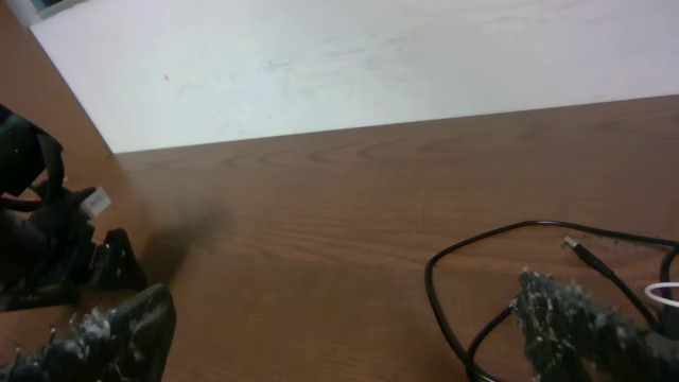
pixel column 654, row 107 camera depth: 454 millimeters.
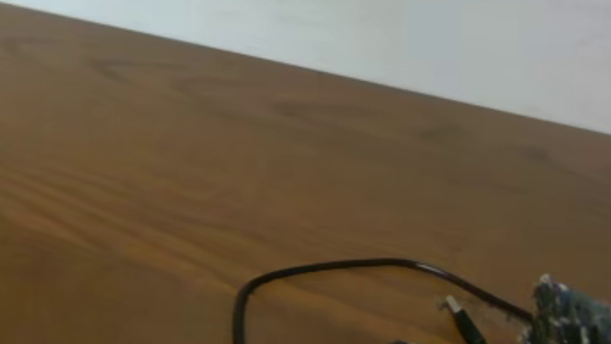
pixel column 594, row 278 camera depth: 409 millimeters.
